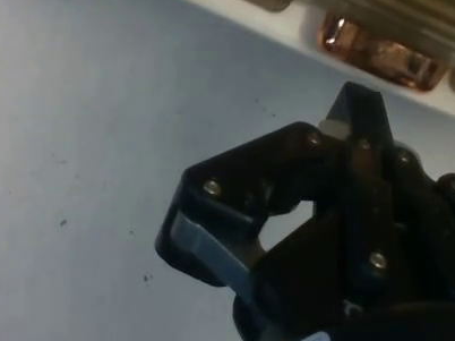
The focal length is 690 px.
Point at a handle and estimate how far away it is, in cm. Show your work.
Pixel: (381, 52)
Opposite edges: (321, 28), (440, 81)
Size in the image = √((440 - 321)² + (81 - 28)²) = 130 px
Actual size ≈ 4.7 cm
Distance = focal length × actual size / size in the image = 690 × 4.7 / 130 = 24.9 cm
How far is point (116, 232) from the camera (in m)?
0.398
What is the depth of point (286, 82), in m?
0.378
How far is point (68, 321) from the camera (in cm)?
41.6
